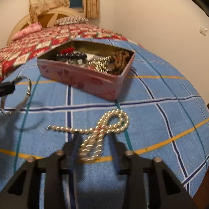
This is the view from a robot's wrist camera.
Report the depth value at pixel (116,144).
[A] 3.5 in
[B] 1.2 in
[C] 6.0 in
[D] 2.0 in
A

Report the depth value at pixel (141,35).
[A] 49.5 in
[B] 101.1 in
A

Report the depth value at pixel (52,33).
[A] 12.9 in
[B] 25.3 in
B

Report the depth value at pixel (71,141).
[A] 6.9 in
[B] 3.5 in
B

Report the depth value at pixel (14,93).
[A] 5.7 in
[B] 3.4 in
A

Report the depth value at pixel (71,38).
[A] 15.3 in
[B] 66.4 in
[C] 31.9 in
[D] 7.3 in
A

